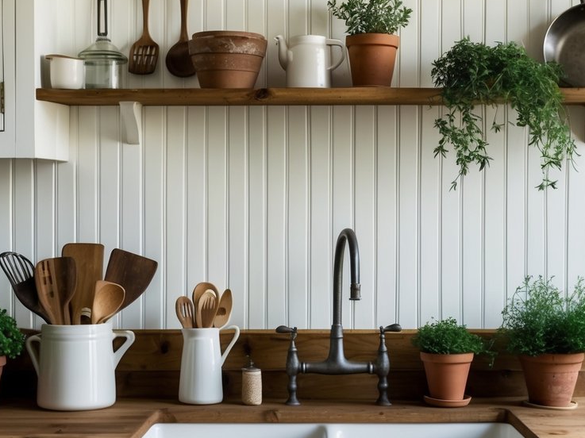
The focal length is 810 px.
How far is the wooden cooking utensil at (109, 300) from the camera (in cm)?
194.1
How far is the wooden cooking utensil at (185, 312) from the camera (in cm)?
201.0
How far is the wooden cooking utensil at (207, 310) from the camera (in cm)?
202.3
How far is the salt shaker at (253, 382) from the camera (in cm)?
197.9
